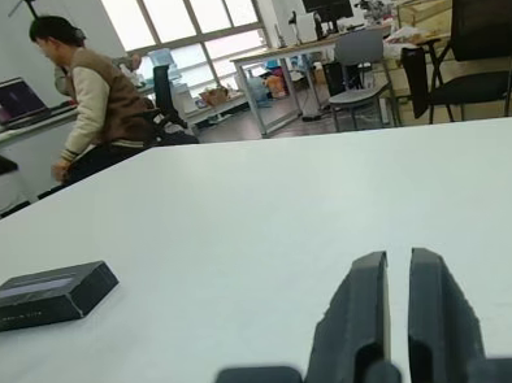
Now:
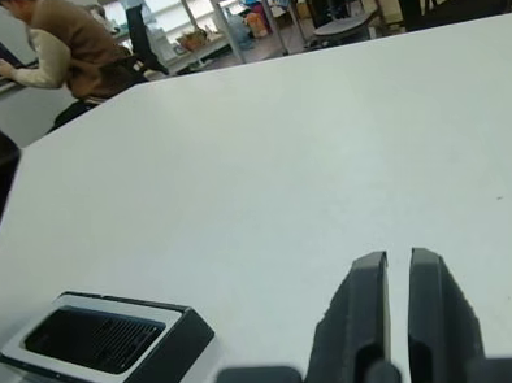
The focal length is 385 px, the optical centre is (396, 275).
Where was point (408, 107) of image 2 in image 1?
[403, 205]
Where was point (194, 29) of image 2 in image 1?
[216, 86]
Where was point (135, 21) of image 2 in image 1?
[161, 78]
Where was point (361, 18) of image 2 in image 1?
[373, 91]
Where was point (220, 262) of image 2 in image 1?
[203, 363]
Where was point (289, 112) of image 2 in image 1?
[291, 196]
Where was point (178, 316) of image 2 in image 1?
out of view
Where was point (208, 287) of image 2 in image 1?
out of view
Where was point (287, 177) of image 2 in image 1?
[281, 270]
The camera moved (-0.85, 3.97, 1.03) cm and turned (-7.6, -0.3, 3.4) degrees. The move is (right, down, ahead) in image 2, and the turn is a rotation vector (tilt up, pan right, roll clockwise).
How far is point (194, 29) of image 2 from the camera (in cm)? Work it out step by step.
Match in image 1: (216, 86)
Lens distortion: small
Corrected for the turn = (216, 86) rotated by (7.6, 0.3, -3.4) degrees = (191, 31)
Disparity in x = 191 - 194 = -3 px, too small to triangulate
Depth by eye ≈ 432.0 cm
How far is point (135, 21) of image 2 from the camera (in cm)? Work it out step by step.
Match in image 1: (161, 78)
Lens distortion: small
Corrected for the turn = (161, 78) rotated by (7.6, 0.3, -3.4) degrees = (131, 25)
Disparity in x = 131 - 135 = -4 px, too small to triangulate
Depth by eye ≈ 242.1 cm
